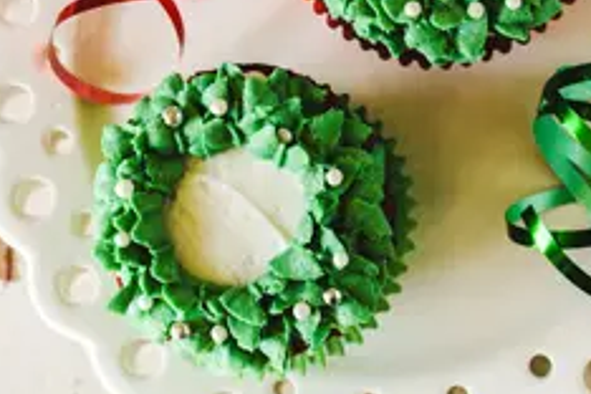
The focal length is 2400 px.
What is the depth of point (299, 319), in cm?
50.8
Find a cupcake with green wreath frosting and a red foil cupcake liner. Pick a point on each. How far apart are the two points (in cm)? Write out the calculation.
Cupcake with green wreath frosting: at (251, 218), depth ≈ 51.8 cm
Red foil cupcake liner: at (496, 41), depth ≈ 54.0 cm
Offset across the image ≈ 6.6 cm
Depth offset = 54.0 − 51.8 = 2.2 cm
Distance = √(offset across the image² + depth offset²) = √(6.6² + 2.2²) = 7.0 cm
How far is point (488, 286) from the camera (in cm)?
55.3
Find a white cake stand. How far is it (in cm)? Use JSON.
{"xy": [453, 125], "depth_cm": 55.7}
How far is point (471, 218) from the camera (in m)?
0.554
